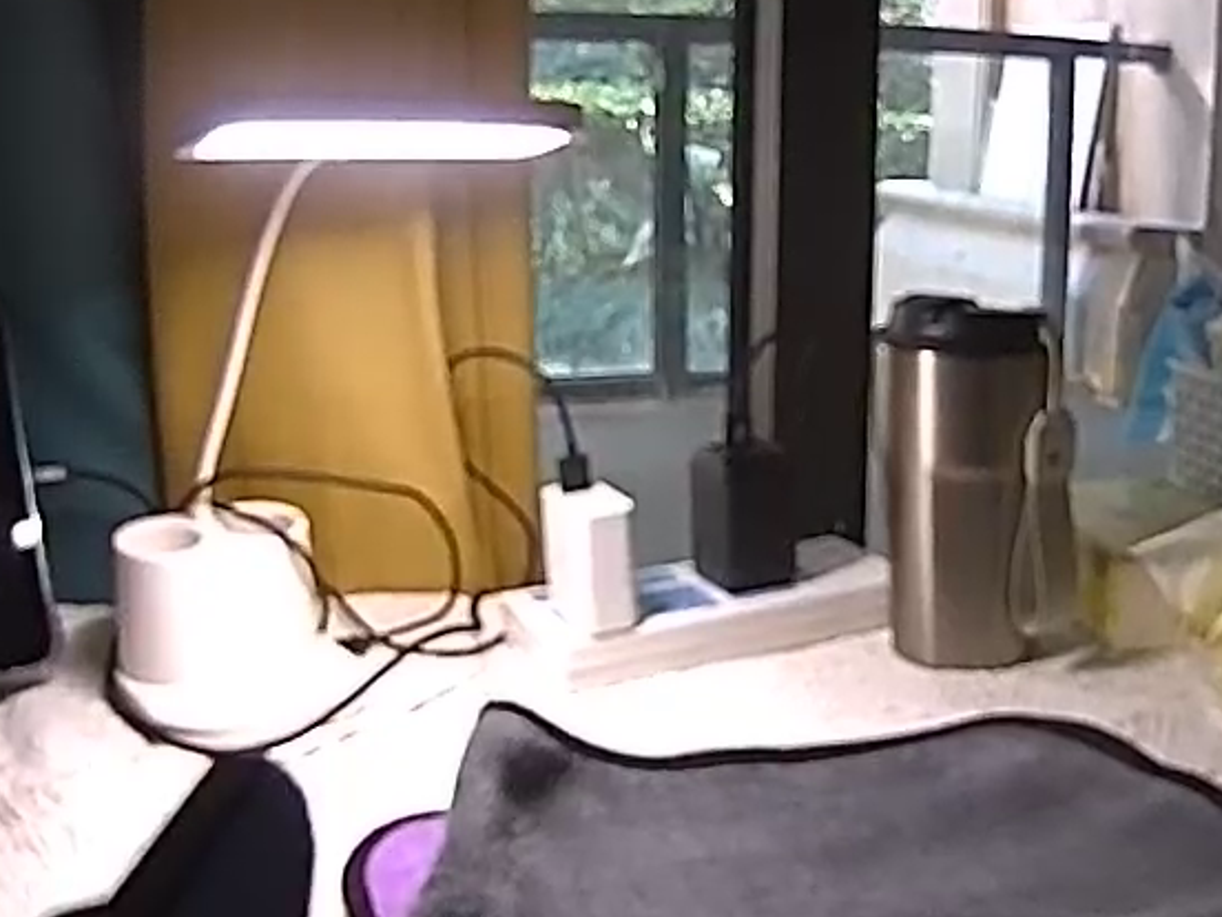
Input: Which way along the image's horizontal axis does the power strip need to go to meet the lit desk lamp? Reply with left or right.
Output: Left.
Input: Is the steel tumbler narrower than a width of 0.055 metres?
Output: No.
Input: To move the lit desk lamp at (x=222, y=594) onto the spot where the steel tumbler at (x=968, y=483) is, which way and how far in camera left/right, up/down and forward/back? (Unit: m)
Output: Right by 0.32 metres, up by 0.05 metres, forward by 0.06 metres.
